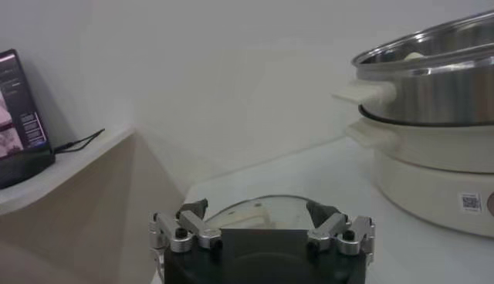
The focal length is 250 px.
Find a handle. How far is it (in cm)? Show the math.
Pixel: (363, 92)
Edges: (339, 92), (396, 92)
Size in the image = 396 − 339 = 57 px
Actual size ≈ 7.1 cm
Distance = focal length × actual size ÷ size in the image = 250 × 7.1 ÷ 57 = 31.1 cm
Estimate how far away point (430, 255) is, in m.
0.30
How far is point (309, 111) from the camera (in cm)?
64.5
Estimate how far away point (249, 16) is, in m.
0.57
